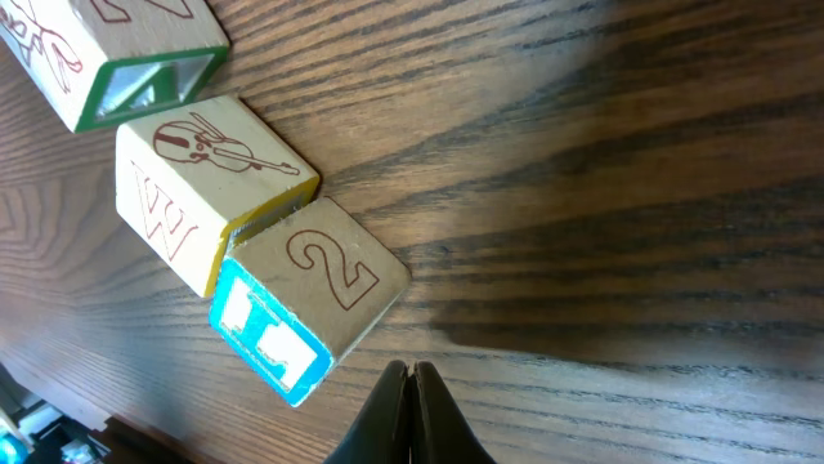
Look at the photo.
How wide must the gripper open to fit around the violin block at x=213, y=178?
(1) 3.8 cm
(2) 5.6 cm
1
Tell me the distance from the camera to the violin block at x=213, y=178.
(1) 15.2 cm
(2) 4.6 cm
(3) 8.4 cm
3
